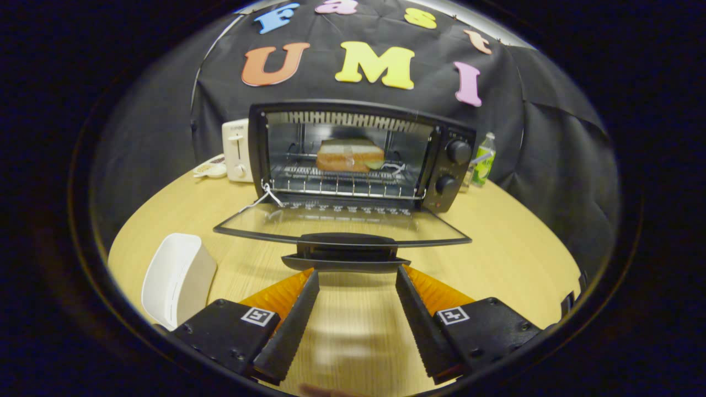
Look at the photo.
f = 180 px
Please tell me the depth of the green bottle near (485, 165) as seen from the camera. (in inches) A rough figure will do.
17 in.

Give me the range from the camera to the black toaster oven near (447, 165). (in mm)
239 mm.

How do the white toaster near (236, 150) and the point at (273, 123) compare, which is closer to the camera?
The point at (273, 123).

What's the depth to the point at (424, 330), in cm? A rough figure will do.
6 cm.

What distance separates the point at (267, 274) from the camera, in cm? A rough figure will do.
17 cm.

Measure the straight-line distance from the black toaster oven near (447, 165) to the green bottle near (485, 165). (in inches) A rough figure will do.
13 in.

